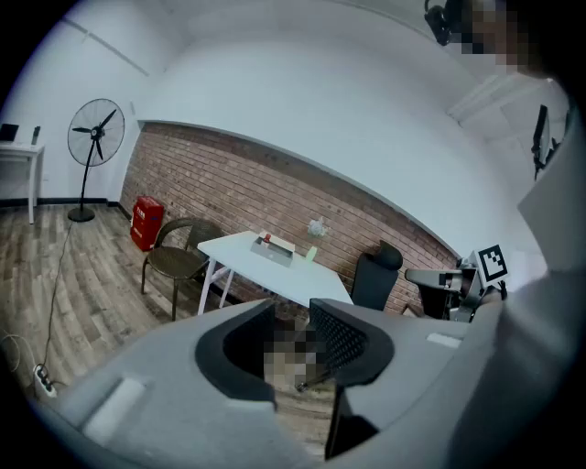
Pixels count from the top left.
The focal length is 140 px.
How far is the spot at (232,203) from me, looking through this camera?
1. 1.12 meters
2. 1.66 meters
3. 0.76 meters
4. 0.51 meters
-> 1. 1.12 meters
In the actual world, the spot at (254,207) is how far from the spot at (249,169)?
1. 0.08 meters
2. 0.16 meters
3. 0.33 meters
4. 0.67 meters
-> 3. 0.33 meters
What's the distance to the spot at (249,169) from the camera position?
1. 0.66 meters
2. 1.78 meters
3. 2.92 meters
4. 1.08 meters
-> 4. 1.08 meters
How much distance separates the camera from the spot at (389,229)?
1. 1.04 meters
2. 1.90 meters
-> 1. 1.04 meters
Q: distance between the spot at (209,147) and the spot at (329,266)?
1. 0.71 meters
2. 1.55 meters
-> 2. 1.55 meters
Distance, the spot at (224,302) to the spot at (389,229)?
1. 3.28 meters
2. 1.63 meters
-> 2. 1.63 meters
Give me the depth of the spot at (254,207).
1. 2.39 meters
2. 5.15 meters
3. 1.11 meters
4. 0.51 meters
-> 3. 1.11 meters
